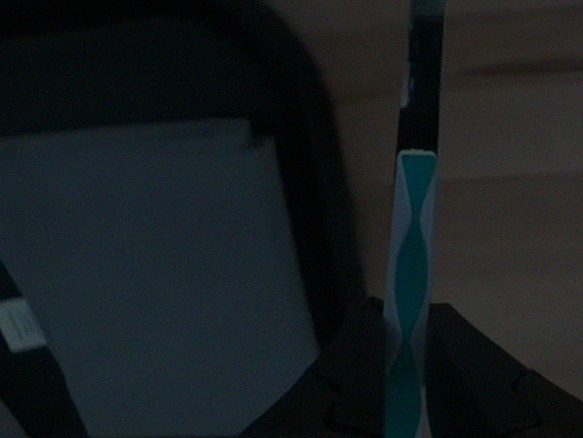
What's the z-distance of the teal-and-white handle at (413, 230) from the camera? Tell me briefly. The depth is 92 mm.
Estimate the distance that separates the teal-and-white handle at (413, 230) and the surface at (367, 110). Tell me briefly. 114 mm
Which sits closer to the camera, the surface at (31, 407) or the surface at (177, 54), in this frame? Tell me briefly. The closer one is the surface at (177, 54).
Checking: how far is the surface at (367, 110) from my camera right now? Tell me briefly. Around 198 mm.
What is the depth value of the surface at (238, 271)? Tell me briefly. Its depth is about 225 mm.
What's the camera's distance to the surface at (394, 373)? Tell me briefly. 90 mm or so.
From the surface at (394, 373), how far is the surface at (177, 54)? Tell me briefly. They're about 155 mm apart.
